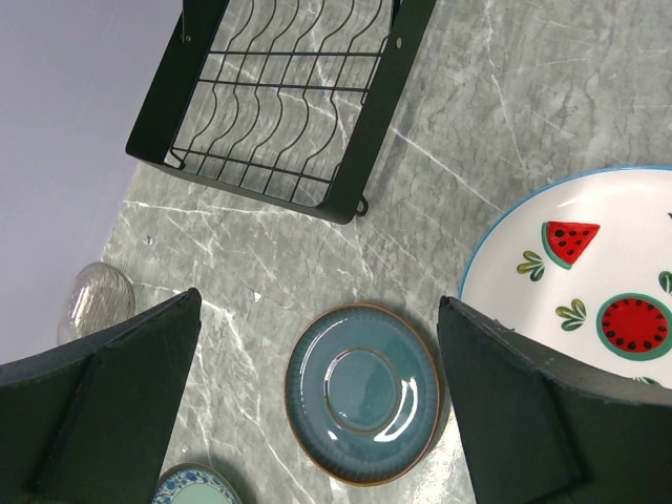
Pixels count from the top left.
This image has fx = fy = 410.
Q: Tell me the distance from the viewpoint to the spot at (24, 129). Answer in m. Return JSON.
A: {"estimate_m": 0.464}
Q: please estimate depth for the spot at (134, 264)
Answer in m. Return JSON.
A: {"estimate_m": 0.531}
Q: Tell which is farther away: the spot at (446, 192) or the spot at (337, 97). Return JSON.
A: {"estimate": "spot at (337, 97)"}
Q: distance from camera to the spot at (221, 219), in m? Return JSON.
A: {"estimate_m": 0.470}
